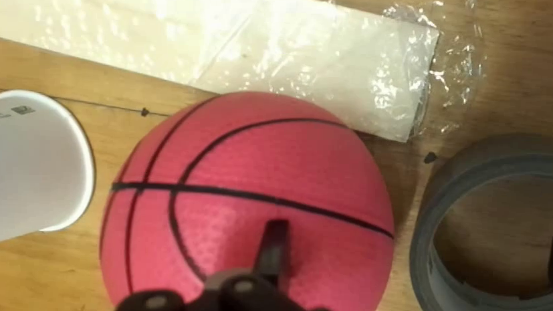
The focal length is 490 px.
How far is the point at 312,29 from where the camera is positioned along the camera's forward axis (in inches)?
8.63

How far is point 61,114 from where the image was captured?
0.982 feet

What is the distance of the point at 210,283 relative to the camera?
131 mm

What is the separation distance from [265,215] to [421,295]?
85mm

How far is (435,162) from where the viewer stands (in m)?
0.23

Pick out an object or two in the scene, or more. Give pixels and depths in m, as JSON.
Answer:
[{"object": "grey tape roll", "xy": [422, 253], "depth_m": 0.197}]

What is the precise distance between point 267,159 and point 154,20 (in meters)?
0.11

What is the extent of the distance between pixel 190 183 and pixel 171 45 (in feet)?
0.32

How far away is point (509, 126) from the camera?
21.7 centimetres

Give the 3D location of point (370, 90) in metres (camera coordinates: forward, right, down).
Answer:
(0.223, 0.043, -0.030)

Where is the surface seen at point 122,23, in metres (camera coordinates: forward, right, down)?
(0.241, -0.071, -0.062)

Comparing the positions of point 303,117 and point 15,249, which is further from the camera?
point 15,249

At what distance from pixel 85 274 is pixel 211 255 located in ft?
0.66

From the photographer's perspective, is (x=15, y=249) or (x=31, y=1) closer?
(x=31, y=1)

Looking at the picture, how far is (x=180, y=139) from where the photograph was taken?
17.7cm

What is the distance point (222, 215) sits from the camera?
0.16m

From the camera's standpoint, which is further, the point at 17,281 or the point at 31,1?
the point at 17,281

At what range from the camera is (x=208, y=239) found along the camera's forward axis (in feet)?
0.52
